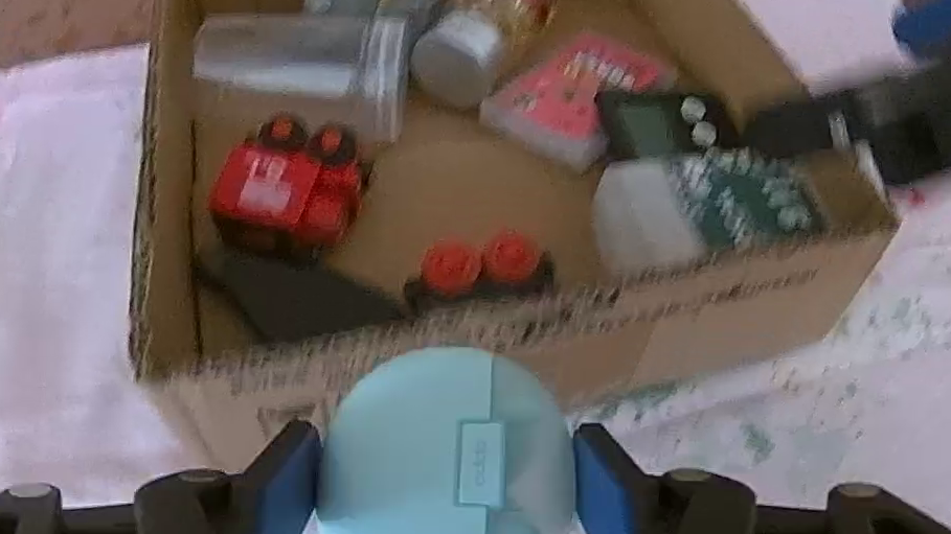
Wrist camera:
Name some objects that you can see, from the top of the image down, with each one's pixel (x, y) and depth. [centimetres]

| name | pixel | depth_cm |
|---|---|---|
| clear plastic cup | [352, 72] | 30.5 |
| red packet | [549, 108] | 33.3 |
| black electronic device | [635, 124] | 31.7 |
| red toy car | [288, 190] | 27.8 |
| red toy car | [511, 264] | 26.4 |

